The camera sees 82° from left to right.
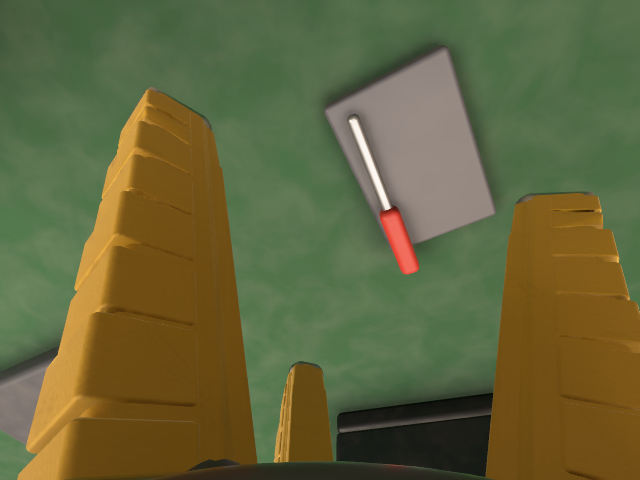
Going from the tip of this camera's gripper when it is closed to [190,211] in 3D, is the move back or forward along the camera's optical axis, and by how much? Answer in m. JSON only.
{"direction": "back", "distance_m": 0.061}

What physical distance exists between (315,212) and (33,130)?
0.260 meters

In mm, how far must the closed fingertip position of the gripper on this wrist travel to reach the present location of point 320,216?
220

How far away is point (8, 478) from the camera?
66.4 cm

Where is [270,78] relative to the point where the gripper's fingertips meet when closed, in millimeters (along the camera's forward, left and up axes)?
(156, 47, 133)

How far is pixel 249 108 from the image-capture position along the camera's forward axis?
0.304 metres

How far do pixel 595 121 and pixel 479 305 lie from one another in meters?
0.204

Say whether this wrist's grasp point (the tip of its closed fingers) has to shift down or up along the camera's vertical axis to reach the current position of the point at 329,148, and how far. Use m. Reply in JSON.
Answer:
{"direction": "up", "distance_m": 0.084}

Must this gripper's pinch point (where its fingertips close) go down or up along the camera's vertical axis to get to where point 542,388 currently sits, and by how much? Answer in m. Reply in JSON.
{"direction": "down", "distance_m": 0.021}

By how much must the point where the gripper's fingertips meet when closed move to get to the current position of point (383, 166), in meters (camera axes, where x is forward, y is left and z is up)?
(0.170, -0.045, 0.066)

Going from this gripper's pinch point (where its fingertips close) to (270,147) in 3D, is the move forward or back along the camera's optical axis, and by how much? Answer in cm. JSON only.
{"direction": "forward", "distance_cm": 18.5}

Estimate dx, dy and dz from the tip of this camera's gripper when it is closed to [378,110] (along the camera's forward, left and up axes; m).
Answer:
(0.147, -0.037, 0.105)

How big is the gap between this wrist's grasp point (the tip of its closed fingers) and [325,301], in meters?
0.281

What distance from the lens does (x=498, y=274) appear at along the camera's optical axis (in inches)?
14.93

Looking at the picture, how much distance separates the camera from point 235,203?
35.1cm

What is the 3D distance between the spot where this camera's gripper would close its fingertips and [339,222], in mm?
222

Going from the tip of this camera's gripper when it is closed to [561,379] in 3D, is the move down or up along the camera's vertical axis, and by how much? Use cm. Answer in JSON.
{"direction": "down", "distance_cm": 2.0}

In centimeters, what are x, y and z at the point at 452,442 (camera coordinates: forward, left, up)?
(43.4, -15.7, -24.1)

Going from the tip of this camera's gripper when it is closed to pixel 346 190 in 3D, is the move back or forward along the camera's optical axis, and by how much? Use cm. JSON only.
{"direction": "forward", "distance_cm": 20.3}

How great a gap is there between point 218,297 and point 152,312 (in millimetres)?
14
